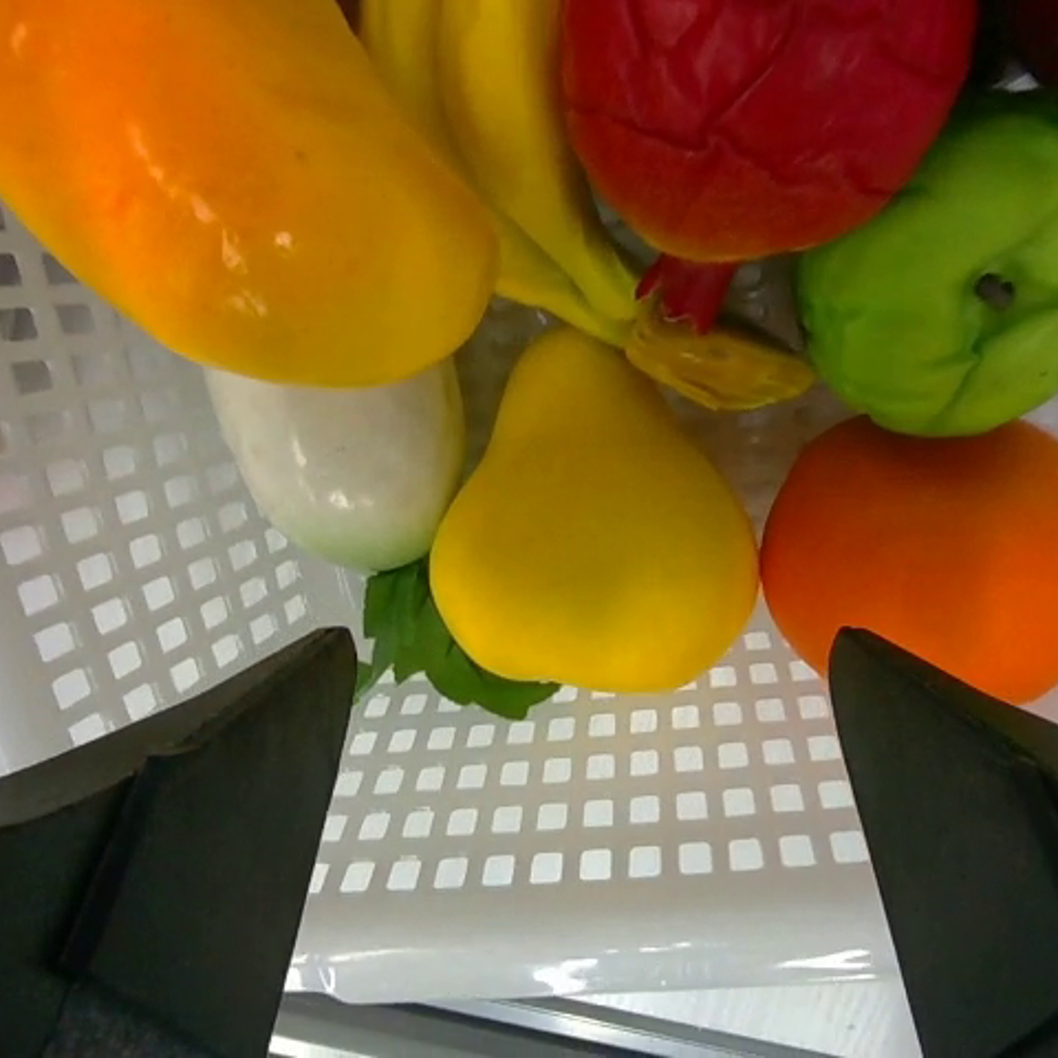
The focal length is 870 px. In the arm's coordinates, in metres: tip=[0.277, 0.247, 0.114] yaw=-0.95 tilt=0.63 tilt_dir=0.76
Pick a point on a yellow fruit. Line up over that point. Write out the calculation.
Yellow fruit: pixel (596, 545)
Going straight down, the gripper lands at: (603, 598)
Offset right in the image ~ -0.001 m
Offset up in the image ~ 0.011 m
Image right, in the arm's axes = (cos(yaw), sin(yaw)) = (cos(-0.95), sin(-0.95)) = (0.582, -0.813)
Image up, in the arm's axes = (-sin(yaw), cos(yaw)) = (0.813, 0.582)
Move = offset right * image right + offset up * image up = -0.001 * (0.582, -0.813) + 0.011 * (0.813, 0.582) = (0.008, 0.007) m
Target = tip + move = (0.277, 0.247) + (0.008, 0.007) = (0.285, 0.254) m
Length of the move = sqrt(0.008**2 + 0.007**2) = 0.011 m
Lined up to begin with (within 0.02 m)? 0.011 < 0.02, so yes
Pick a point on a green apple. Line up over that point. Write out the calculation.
Green apple: pixel (997, 281)
Going straight down, the gripper lands at: (603, 598)
Offset right in the image ~ 0.071 m
Offset up in the image ~ 0.061 m
Image right, in the arm's axes = (cos(yaw), sin(yaw)) = (cos(-0.95), sin(-0.95)) = (0.582, -0.813)
Image up, in the arm's axes = (-sin(yaw), cos(yaw)) = (0.813, 0.582)
Move = offset right * image right + offset up * image up = 0.071 * (0.582, -0.813) + 0.061 * (0.813, 0.582) = (0.091, -0.022) m
Target = tip + move = (0.277, 0.247) + (0.091, -0.022) = (0.368, 0.225) m
Length of the move = sqrt(0.091**2 + (-0.022)**2) = 0.094 m
Lined up to begin with (within 0.02 m)? 0.094 >= 0.02, so no
